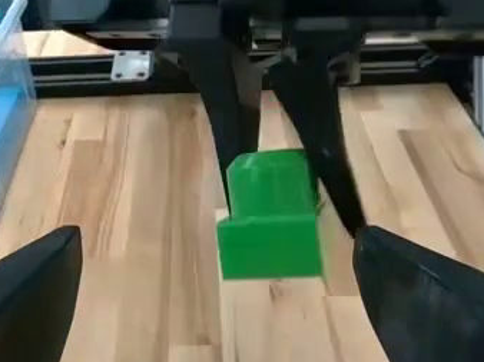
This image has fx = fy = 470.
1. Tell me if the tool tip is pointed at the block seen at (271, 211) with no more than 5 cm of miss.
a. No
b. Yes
b. Yes
